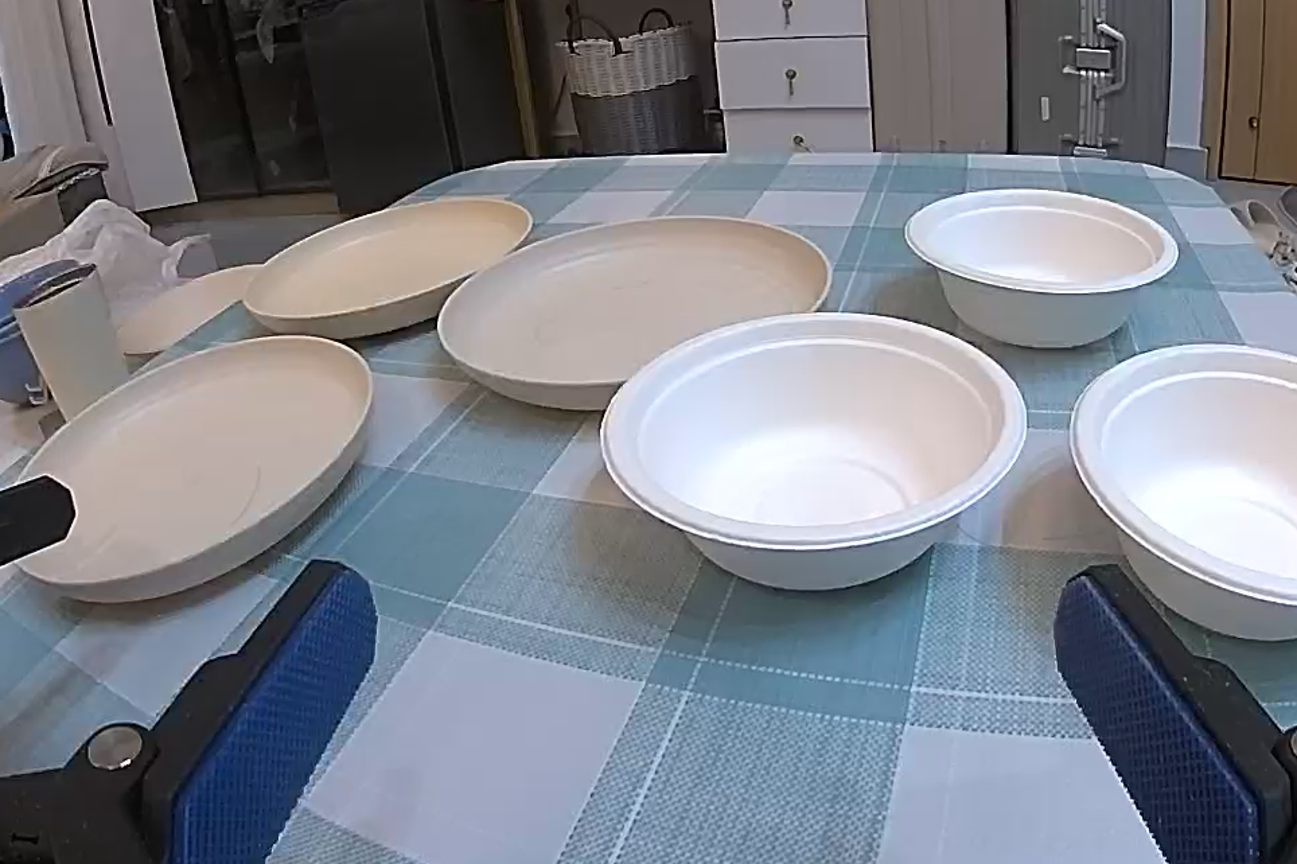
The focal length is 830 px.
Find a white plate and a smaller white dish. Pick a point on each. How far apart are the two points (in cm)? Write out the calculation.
White plate: at (194, 466), depth ≈ 34.1 cm
Smaller white dish: at (814, 454), depth ≈ 32.3 cm
Gap across the image ≈ 29.4 cm
Depth gap = 34.1 - 32.3 = 1.8 cm
Distance = √(gap across the image² + depth gap²) = √(29.4² + 1.8²) = 29.5 cm
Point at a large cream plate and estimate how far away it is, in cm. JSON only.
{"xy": [381, 271], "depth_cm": 55.9}
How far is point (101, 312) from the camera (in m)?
0.56
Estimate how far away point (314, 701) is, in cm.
8.2
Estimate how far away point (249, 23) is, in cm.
240.1
